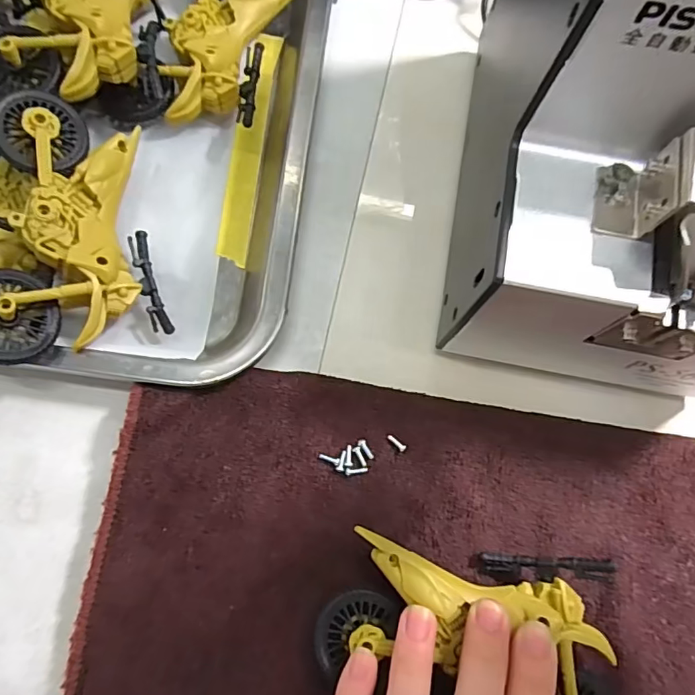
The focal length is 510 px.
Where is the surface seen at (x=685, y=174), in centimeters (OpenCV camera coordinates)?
(10.0, -5.1, 16.6)

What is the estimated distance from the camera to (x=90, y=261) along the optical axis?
21.1 centimetres

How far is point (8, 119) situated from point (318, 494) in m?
0.210

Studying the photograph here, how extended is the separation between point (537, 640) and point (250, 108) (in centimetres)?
26.2

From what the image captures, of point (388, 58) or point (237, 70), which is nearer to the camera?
point (237, 70)

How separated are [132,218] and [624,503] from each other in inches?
10.42

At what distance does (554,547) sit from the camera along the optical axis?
222 mm

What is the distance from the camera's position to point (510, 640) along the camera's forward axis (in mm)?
187

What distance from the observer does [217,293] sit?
24.9cm

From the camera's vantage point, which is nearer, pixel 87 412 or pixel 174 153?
pixel 87 412

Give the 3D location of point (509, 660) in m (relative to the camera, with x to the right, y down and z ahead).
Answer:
(0.058, 0.113, 0.182)

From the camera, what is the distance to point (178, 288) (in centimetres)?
24.3

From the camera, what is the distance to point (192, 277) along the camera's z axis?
24.8cm

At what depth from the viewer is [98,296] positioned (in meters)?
0.211

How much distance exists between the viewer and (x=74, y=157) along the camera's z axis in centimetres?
22.8

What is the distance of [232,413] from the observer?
0.225 m

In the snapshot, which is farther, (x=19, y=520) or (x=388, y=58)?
(x=388, y=58)

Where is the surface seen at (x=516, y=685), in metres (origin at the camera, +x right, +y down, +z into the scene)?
(0.059, 0.119, 0.176)

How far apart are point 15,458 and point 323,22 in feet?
0.858

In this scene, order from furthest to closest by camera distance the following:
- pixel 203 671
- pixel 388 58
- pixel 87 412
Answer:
pixel 388 58 > pixel 87 412 > pixel 203 671

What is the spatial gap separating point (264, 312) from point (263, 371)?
27 mm

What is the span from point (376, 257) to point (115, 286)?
12.4 cm

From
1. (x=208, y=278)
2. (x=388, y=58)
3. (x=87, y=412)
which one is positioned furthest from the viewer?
(x=388, y=58)
